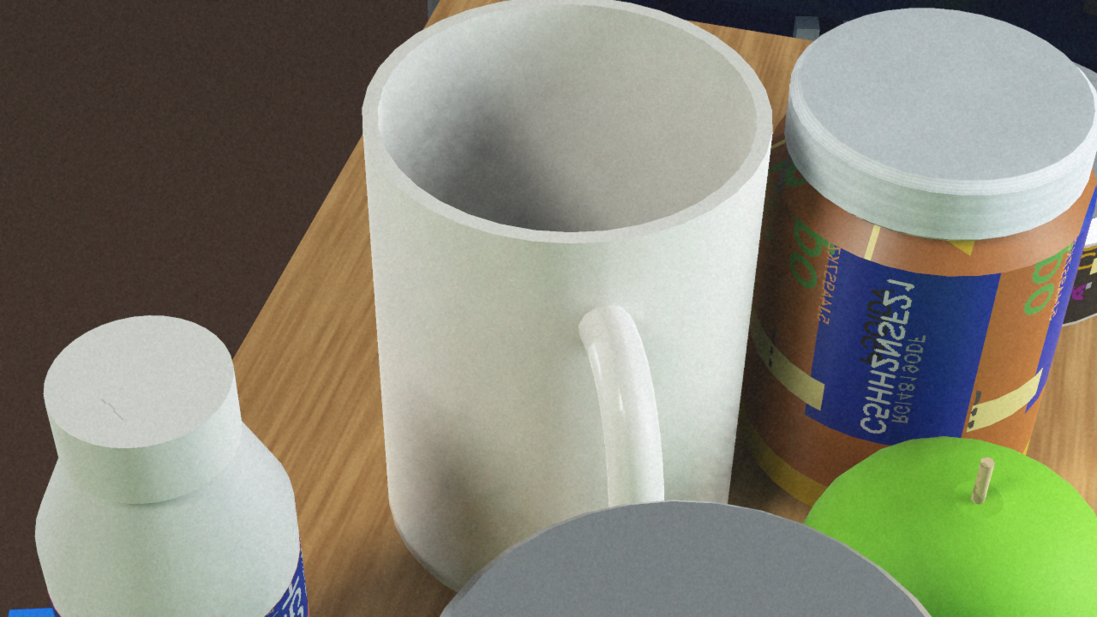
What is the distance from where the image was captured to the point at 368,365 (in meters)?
0.447

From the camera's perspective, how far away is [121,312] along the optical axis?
2.177 m

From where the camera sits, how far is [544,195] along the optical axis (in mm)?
408

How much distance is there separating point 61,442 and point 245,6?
2.446m

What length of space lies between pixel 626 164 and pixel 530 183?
0.074 feet

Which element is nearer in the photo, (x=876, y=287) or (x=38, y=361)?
(x=876, y=287)

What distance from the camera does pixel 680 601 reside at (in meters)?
0.247

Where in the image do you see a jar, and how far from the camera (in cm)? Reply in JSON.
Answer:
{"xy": [914, 242], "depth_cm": 35.3}

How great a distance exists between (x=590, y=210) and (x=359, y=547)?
0.300 ft

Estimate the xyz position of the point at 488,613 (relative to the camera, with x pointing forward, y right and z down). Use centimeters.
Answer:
(24.5, -0.8, 4.1)

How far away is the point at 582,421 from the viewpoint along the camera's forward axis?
1.146ft

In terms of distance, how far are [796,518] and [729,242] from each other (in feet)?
0.325

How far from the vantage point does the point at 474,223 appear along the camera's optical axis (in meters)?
0.322

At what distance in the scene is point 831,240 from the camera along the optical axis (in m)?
0.359

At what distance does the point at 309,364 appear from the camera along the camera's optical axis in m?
0.447

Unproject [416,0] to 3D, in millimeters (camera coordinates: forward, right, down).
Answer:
(2678, -195, -454)

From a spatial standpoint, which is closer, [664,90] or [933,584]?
[933,584]

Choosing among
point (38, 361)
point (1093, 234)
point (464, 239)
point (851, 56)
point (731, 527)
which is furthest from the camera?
point (38, 361)
